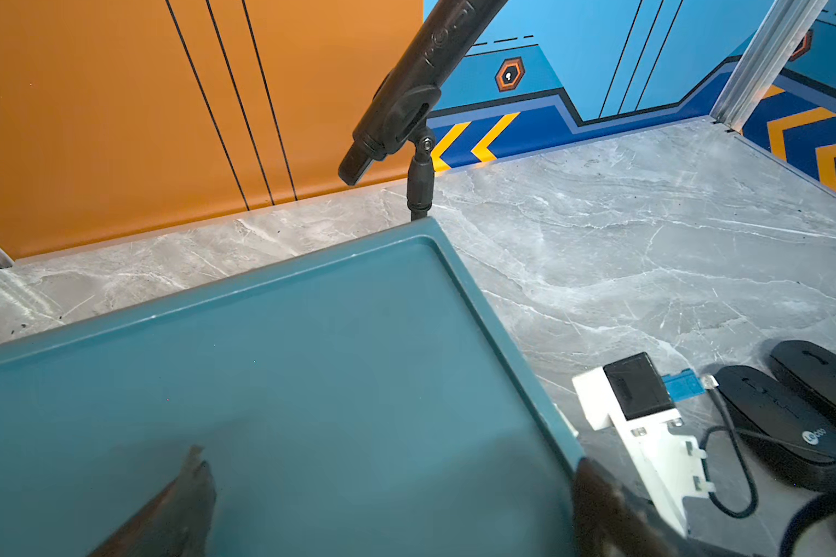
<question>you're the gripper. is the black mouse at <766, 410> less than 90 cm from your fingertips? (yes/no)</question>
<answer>yes</answer>
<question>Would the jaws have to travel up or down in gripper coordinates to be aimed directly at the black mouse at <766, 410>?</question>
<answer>down</answer>
